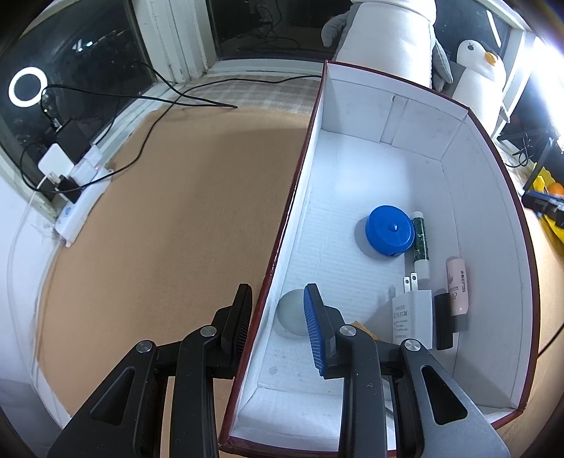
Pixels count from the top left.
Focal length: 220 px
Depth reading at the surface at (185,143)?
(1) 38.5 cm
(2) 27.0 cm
(2)
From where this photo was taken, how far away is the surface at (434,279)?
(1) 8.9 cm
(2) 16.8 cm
(2)
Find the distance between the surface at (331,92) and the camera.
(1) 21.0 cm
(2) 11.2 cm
(1)
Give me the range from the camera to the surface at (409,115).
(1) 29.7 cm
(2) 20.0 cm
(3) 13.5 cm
(2)
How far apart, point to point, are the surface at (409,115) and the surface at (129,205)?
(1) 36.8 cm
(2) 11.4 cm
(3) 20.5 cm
(1)
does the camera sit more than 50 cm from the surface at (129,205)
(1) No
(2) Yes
(1)
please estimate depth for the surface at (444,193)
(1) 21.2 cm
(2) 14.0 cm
(1)
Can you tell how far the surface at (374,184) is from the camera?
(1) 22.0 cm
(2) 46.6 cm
(1)
